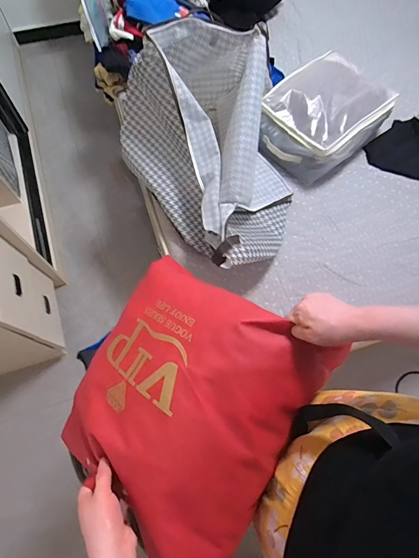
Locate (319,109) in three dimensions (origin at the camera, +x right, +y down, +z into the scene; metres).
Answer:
(0.359, -0.552, 1.080)

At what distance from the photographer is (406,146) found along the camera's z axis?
4.137 feet

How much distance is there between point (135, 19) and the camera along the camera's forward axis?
3.697 feet

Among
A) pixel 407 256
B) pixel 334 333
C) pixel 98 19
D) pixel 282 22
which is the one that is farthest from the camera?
pixel 282 22

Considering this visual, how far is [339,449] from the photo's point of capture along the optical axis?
425 millimetres

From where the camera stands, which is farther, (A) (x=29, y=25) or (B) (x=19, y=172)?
(A) (x=29, y=25)

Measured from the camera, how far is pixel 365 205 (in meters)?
1.172

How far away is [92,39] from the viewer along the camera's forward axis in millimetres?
1416

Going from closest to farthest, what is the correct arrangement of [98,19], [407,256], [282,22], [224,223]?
[224,223]
[407,256]
[98,19]
[282,22]

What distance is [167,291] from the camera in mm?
607

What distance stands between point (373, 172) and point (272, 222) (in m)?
0.467

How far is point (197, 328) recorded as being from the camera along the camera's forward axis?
506mm

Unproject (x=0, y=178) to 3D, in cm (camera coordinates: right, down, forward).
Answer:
(-90.1, -43.3, 142.7)

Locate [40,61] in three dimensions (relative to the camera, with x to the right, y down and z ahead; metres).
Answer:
(-1.060, -1.362, 2.073)

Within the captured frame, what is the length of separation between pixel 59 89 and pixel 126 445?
2284 millimetres

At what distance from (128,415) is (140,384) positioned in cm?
4.5

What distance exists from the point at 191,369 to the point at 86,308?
1.241 m

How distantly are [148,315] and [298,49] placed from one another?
4.832 ft

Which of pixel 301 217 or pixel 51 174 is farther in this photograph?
pixel 51 174

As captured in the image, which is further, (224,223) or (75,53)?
(75,53)

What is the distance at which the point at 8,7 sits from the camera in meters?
1.943

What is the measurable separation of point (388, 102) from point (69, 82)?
1.776 m

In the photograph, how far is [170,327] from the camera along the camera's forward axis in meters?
0.532
